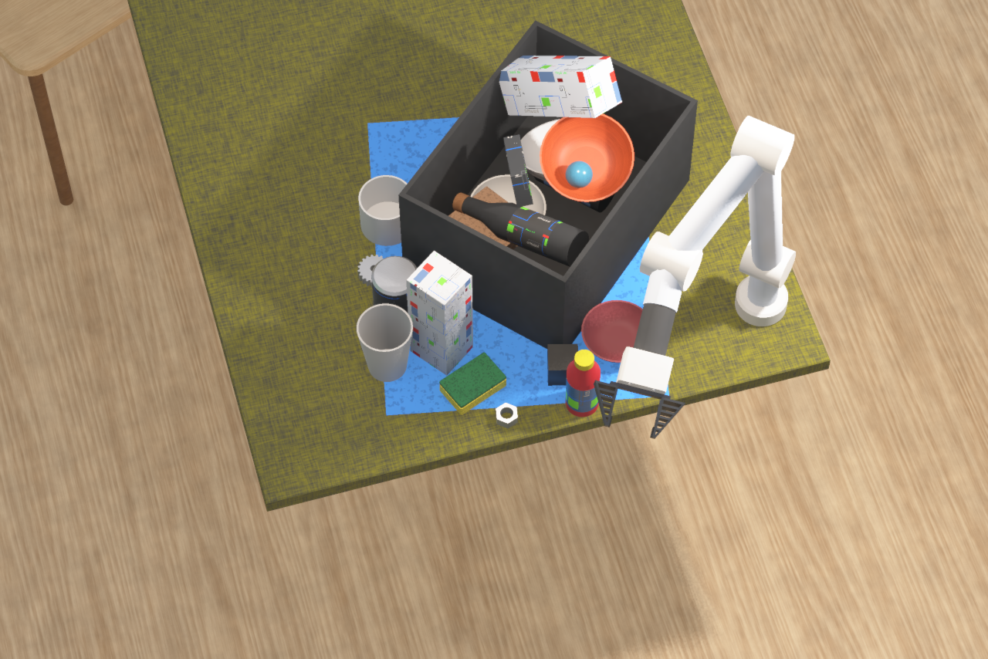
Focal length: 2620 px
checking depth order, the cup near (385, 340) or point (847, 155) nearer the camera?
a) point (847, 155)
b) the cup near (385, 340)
b)
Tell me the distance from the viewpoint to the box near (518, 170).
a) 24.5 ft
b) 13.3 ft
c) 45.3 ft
b)
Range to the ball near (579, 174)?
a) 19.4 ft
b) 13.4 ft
b)
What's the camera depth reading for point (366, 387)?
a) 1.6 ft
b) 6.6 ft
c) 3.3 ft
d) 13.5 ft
d)
